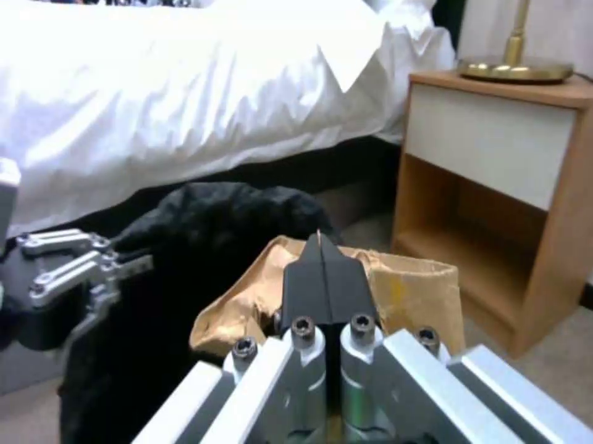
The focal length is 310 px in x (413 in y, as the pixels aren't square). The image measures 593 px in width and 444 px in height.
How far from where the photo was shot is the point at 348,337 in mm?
95

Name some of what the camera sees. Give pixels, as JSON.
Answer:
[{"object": "paper", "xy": [401, 295]}]

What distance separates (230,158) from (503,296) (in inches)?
27.88

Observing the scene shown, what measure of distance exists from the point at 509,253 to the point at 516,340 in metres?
0.263

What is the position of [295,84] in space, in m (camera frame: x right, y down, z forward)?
(-0.002, -0.229, 0.690)

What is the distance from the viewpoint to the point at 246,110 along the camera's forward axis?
25.55 inches

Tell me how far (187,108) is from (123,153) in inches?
5.16

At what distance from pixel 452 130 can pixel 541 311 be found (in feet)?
1.238

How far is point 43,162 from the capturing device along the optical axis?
497 mm

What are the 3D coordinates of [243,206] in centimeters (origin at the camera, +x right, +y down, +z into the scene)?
(-5.1, -0.9, 29.5)

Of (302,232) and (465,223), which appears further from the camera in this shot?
(465,223)

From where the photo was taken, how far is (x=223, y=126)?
633 millimetres

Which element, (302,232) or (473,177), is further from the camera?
(473,177)

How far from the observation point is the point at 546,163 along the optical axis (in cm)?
57.6

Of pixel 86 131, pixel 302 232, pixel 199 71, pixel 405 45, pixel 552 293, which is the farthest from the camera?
pixel 405 45

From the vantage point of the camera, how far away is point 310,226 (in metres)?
0.279

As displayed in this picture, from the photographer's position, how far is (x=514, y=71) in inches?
25.44

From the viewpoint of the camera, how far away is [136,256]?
26.5 cm
